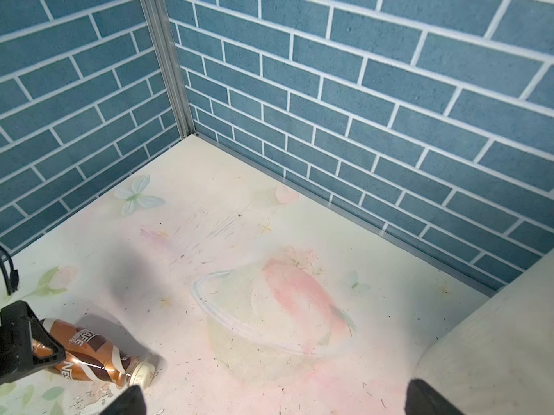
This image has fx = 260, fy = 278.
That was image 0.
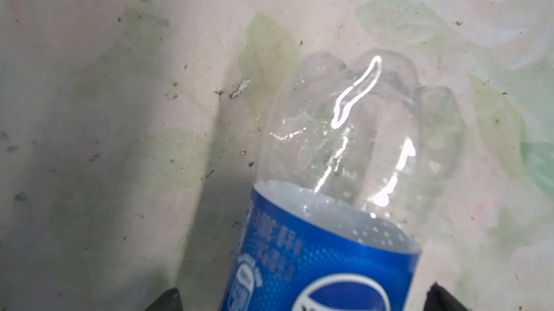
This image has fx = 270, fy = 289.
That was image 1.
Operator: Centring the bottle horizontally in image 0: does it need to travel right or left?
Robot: right
